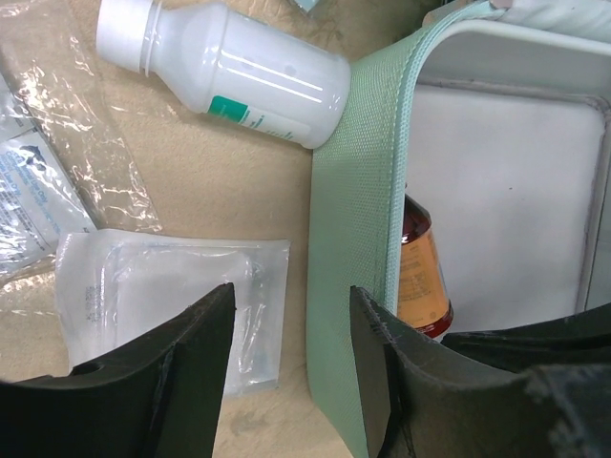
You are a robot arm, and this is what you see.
- remaining fingertip advance to the white bottle at column 232, row 67: 6.3 cm
- fingers to the amber bottle at column 425, row 307 forward along the gripper's axis: 1.7 cm
- sideways move to the white bottle at column 232, row 67: 2.2 cm to the left
- the amber bottle at column 425, row 307 lateral offset relative to the gripper: 6.7 cm to the right
